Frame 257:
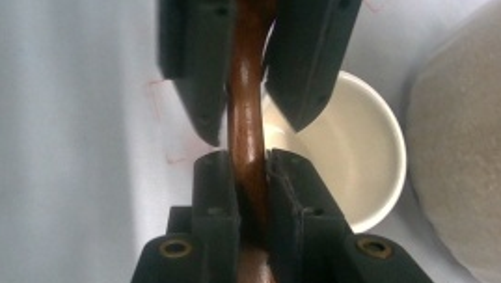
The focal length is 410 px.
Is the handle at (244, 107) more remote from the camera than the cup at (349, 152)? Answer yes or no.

No.

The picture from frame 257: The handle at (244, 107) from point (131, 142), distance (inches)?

4.6 inches.

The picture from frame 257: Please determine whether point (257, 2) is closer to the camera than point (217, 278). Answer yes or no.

No.

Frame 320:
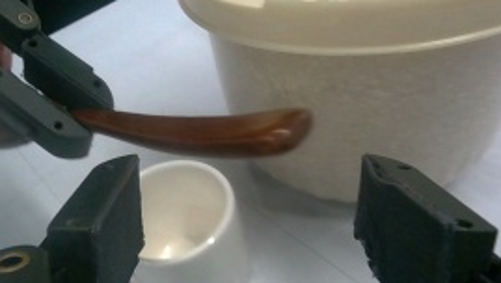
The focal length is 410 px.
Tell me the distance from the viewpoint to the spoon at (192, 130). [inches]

4.5 inches.

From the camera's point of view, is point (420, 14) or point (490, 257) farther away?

Point (420, 14).

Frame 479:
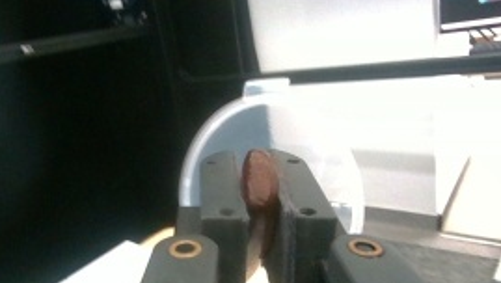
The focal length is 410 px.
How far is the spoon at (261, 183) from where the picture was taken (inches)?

3.7 inches.

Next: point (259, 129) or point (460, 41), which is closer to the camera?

Point (259, 129).

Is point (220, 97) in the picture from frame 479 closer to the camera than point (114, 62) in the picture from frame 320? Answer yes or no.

No.

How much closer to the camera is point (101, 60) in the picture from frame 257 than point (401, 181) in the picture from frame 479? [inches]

64.5 inches.

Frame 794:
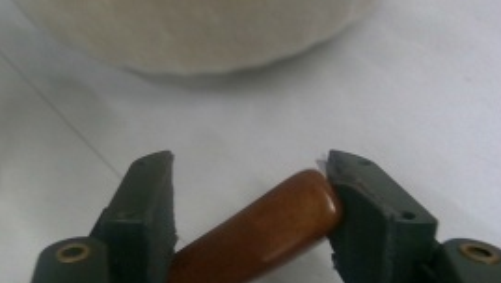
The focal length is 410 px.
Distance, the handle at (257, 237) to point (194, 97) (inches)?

3.0 inches.

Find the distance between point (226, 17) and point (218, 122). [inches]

1.8 inches.

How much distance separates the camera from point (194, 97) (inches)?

6.0 inches.

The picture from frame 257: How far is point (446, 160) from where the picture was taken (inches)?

7.8 inches.

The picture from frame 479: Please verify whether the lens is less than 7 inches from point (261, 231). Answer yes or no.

Yes.

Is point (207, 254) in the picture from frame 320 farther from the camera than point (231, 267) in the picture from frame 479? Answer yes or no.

Yes.

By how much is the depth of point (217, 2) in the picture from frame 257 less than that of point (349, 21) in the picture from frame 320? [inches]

3.0 inches.

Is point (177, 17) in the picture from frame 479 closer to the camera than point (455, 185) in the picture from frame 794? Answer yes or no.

No.

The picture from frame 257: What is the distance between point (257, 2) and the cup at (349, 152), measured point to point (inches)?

4.0 inches.

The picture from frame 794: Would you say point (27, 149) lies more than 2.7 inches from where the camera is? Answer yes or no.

Yes.

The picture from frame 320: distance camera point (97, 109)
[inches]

5.8 inches.

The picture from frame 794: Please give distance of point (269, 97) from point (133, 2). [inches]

2.5 inches.

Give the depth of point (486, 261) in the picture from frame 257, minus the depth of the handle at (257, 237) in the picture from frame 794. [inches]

4.1 inches.

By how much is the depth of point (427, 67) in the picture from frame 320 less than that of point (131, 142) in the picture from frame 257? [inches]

1.0 inches.

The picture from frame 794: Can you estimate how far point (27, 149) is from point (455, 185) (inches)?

5.9 inches.

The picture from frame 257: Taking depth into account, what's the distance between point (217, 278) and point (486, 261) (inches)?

6.8 inches.

